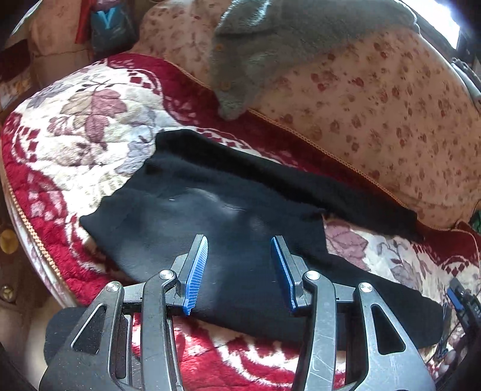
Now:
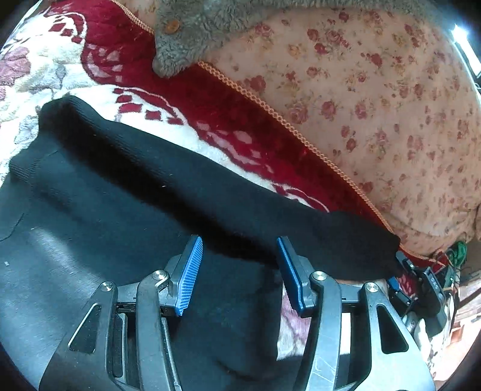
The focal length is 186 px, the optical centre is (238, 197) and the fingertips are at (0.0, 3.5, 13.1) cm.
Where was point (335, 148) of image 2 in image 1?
[345, 151]
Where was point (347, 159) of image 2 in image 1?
[355, 157]
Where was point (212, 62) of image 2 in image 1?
[257, 109]
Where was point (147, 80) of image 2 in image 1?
[217, 123]
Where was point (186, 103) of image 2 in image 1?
[247, 137]
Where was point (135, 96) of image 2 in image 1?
[213, 133]
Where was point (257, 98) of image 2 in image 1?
[289, 128]
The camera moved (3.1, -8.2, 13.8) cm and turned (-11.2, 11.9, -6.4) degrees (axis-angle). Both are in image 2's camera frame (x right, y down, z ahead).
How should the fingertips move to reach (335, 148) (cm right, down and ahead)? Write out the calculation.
Same point in image 1: (345, 151)
Lens distortion: too large to triangulate
Estimated depth ≈ 26.1 cm
Right of the camera ≈ 15.7 cm
Down from the camera ≈ -7.8 cm
From the fingertips = (right, down, depth) - fingertips = (15.7, -7.8, 26.1) - (0.0, 3.5, 13.1) = (15.7, -11.3, 13.0) cm
Between the fingers? no
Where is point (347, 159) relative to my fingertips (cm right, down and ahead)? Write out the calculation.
Same point in image 1: (355, 157)
Lens distortion: too large to triangulate
Estimated depth ≈ 26.6 cm
Right of the camera ≈ 18.2 cm
Down from the camera ≈ -6.2 cm
From the fingertips = (right, down, depth) - fingertips = (18.2, -6.2, 26.6) - (0.0, 3.5, 13.1) = (18.2, -9.7, 13.5) cm
Between the fingers? no
